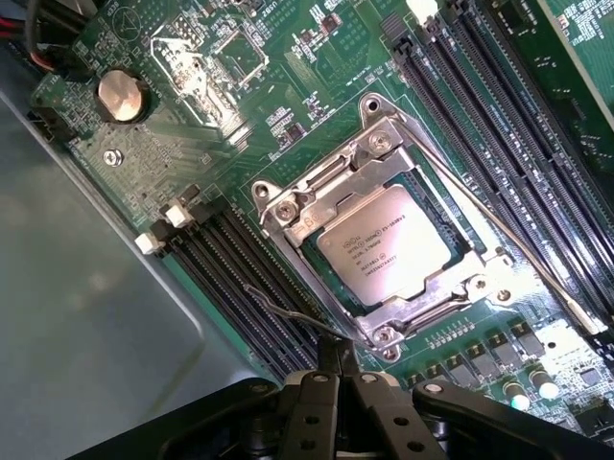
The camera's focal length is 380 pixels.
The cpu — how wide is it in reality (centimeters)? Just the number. 4.3
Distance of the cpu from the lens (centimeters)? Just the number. 15.1
